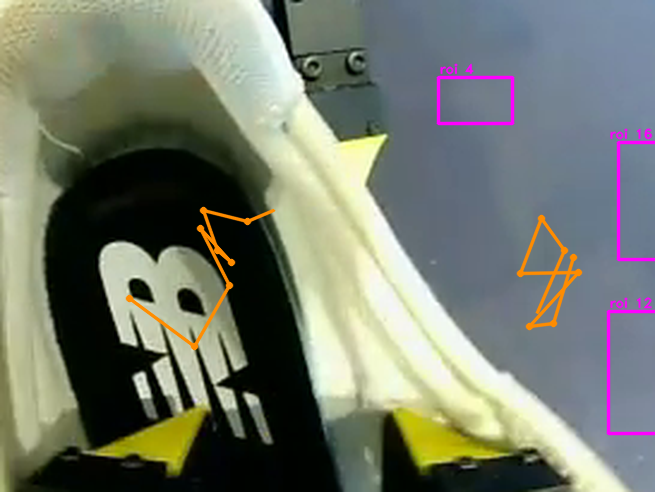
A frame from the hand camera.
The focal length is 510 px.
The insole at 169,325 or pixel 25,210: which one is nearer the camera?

pixel 25,210

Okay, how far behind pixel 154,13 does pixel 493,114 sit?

approx. 14.6 cm

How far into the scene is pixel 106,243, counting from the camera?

approx. 10.3 cm

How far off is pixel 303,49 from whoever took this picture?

approx. 11.5 cm

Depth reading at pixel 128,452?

approx. 9.0 cm

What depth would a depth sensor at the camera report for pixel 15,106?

approx. 6.0 cm

